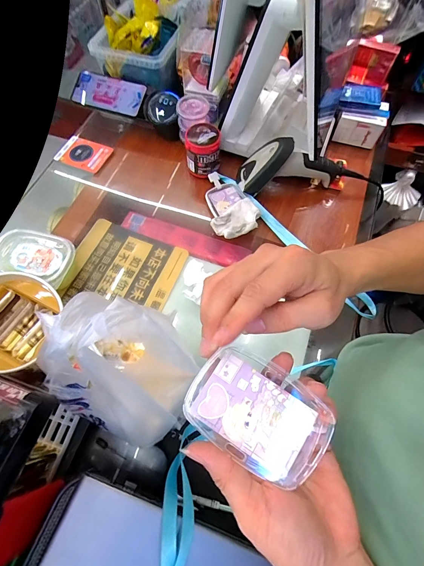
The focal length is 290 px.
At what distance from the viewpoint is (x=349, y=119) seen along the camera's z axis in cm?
58.8

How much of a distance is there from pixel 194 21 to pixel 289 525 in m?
0.84

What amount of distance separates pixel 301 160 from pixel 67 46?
7.980 feet

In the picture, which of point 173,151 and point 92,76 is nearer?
point 92,76

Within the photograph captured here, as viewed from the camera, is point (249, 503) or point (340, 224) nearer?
point (249, 503)

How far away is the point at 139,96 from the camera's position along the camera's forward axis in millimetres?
578

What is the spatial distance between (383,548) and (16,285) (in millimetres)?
481

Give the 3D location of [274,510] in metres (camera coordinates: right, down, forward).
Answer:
(0.040, 0.145, 0.183)

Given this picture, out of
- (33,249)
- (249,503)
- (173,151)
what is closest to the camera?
(249,503)

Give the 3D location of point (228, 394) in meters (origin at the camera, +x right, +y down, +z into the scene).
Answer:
(0.013, 0.086, 0.220)

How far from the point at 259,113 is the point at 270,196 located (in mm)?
171

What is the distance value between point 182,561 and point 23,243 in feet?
1.52

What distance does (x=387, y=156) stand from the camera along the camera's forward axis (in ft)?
2.86

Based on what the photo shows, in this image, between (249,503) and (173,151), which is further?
(173,151)

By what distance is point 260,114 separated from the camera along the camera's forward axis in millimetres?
595

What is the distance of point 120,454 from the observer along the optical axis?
35.6 centimetres

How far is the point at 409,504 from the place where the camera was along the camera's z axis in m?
0.20

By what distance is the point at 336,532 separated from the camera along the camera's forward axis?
0.649 ft

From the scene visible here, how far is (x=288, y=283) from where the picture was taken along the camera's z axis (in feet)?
0.67

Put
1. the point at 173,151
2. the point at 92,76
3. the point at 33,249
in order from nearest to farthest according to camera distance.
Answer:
the point at 33,249 → the point at 92,76 → the point at 173,151

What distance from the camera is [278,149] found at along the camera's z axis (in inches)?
19.09

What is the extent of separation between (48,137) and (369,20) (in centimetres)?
195.5

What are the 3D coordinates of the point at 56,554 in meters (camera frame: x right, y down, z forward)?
(-0.146, 0.255, 0.269)
